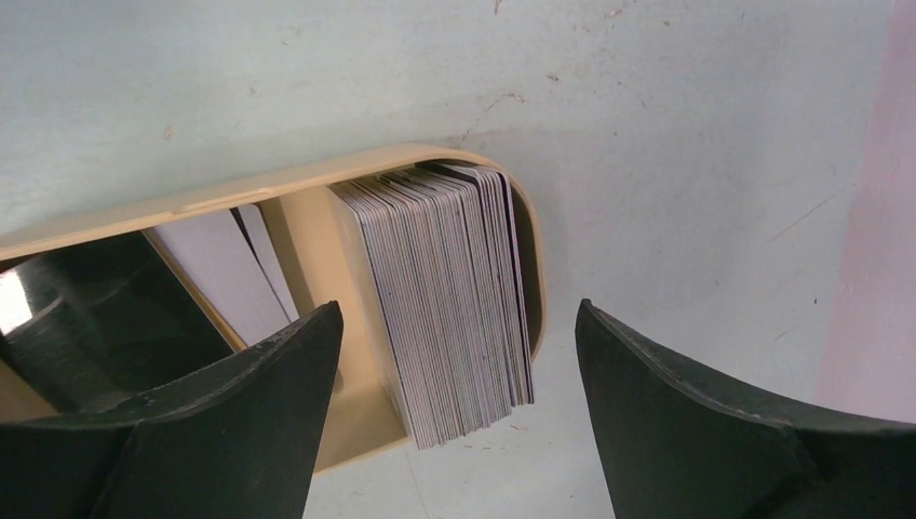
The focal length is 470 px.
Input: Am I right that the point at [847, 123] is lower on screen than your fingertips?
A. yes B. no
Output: B. no
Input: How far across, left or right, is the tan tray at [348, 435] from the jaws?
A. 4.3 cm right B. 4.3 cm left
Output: B. 4.3 cm left
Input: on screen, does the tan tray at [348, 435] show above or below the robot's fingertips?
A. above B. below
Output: B. below
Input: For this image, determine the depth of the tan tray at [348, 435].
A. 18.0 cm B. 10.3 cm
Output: A. 18.0 cm
